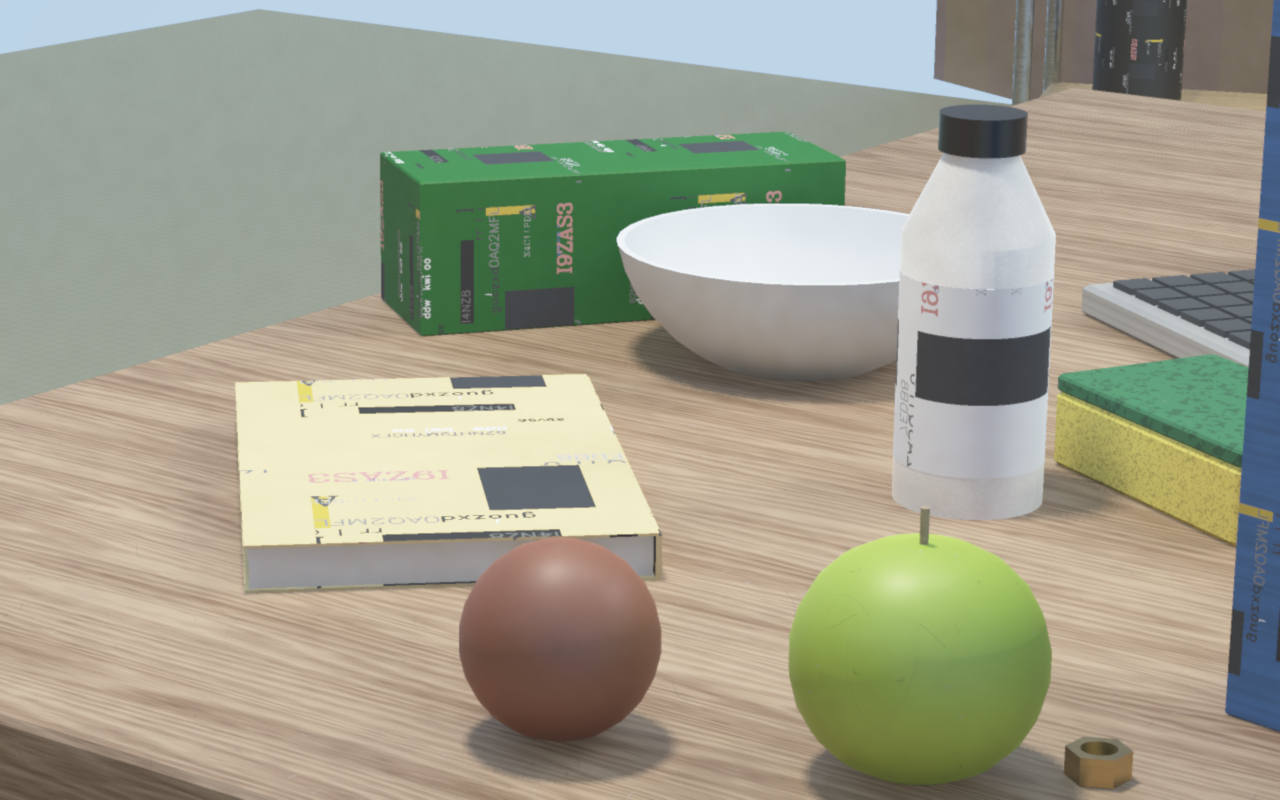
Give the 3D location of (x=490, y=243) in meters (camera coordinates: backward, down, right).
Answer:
(-1.300, -0.065, -0.062)

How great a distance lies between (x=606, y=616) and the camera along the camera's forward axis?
844 mm

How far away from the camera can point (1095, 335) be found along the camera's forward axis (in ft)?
4.327

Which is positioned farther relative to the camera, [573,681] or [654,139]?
[654,139]

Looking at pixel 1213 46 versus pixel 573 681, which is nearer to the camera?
pixel 573 681

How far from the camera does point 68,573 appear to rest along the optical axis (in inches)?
39.53

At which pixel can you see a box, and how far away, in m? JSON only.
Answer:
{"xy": [563, 221], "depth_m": 1.308}

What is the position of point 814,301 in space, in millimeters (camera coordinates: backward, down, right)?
(-1192, -38, 67)

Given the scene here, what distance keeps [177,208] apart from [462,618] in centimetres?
439.8

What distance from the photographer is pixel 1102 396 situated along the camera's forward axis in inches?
43.39

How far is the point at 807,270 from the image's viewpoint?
52.11 inches

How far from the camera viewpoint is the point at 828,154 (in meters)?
1.352

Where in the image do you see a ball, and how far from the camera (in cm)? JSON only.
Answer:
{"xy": [560, 639], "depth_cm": 84.0}

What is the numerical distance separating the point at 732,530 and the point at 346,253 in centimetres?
386.6

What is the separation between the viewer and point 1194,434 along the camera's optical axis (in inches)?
41.59

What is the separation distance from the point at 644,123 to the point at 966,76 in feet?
2.627

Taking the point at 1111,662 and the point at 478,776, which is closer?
the point at 478,776

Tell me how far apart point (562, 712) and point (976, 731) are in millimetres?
114

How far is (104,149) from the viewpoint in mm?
5661
